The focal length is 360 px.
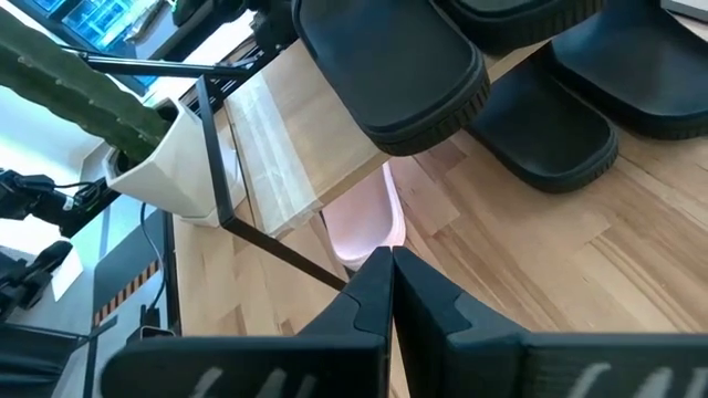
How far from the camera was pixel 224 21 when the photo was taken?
2.923 ft

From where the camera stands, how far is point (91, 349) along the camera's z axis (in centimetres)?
196.5

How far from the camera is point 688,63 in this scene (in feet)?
0.922

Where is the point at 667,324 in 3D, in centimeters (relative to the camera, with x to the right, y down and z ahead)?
(20.2, 8.2, 23.3)

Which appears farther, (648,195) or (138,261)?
(138,261)

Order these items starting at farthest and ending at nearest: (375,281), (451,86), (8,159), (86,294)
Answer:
(8,159), (86,294), (451,86), (375,281)

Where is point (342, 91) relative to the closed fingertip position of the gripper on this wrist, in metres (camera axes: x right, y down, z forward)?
(-0.023, -0.092, 0.132)

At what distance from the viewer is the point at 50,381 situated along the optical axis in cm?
183.5

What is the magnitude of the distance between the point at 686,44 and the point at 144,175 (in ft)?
1.781

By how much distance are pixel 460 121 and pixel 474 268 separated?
0.509 feet

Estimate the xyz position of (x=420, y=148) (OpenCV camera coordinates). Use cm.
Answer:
(3.6, -3.1, 21.6)

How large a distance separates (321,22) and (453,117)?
0.147 m

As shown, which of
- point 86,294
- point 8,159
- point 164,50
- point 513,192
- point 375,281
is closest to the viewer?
point 375,281

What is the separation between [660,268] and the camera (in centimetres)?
24.9

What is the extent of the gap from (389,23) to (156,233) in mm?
523

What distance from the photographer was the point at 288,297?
393 mm

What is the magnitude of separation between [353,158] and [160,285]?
410 mm

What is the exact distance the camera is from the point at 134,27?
3.542 ft

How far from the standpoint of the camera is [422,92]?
203 mm

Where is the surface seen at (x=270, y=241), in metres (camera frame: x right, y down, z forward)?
(-0.060, 0.028, 0.241)

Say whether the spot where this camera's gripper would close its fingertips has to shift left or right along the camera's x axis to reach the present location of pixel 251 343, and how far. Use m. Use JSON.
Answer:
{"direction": "left", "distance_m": 0.021}

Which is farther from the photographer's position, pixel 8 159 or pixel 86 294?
pixel 8 159

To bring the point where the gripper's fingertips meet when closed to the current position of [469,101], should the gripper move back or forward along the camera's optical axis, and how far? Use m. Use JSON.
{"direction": "forward", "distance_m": 0.091}

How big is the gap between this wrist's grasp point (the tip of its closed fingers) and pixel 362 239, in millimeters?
261

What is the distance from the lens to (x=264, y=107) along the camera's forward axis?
1.053 feet

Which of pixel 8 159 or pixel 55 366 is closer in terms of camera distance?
pixel 55 366

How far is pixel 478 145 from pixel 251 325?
0.314 metres
